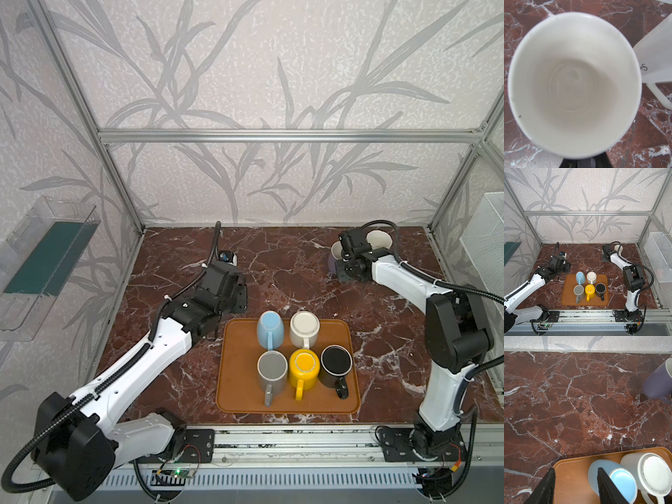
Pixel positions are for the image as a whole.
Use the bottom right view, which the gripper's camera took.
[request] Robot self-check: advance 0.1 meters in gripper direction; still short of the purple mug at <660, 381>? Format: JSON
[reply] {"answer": true}
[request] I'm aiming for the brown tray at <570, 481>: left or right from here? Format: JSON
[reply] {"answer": "left"}
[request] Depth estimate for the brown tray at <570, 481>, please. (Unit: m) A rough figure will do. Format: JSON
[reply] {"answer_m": 0.25}
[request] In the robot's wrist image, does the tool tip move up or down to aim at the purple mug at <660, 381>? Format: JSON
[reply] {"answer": "up"}
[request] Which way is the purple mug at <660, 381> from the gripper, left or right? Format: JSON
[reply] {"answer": "right"}
